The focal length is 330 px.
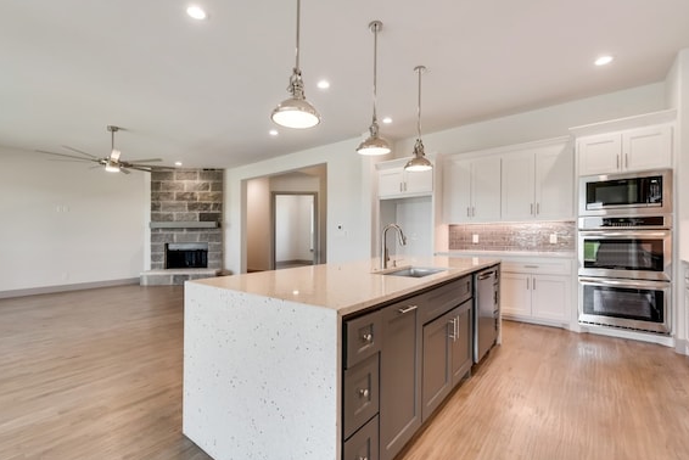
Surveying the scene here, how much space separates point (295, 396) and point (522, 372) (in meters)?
2.24

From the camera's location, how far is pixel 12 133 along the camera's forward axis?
522 centimetres

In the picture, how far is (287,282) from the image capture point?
71.7 inches

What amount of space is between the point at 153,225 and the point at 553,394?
825 cm

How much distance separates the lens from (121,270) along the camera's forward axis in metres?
7.56

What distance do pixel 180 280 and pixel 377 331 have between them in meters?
7.51

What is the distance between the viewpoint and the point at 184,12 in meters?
2.45

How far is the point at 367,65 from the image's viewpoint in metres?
3.20

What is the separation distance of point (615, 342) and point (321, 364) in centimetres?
371

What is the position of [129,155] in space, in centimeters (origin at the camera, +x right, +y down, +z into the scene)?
(-437, -152, 675)

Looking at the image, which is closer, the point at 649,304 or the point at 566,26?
the point at 566,26

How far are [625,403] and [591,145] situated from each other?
2699mm

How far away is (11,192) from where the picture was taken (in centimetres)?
614

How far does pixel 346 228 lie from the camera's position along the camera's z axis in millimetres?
5698

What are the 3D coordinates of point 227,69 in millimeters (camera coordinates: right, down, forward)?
(-1158, -1574, 3294)

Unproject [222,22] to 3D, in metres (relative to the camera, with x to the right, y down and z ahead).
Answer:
(-0.94, -1.58, 2.56)

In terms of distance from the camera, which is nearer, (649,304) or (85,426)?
(85,426)

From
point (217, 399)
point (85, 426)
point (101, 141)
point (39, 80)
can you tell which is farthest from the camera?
point (101, 141)

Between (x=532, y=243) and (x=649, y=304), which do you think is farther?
(x=532, y=243)

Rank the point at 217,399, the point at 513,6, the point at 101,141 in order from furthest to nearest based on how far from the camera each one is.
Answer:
the point at 101,141
the point at 513,6
the point at 217,399

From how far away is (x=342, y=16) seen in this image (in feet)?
8.17

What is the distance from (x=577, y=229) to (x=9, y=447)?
510 centimetres

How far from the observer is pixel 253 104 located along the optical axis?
13.6ft
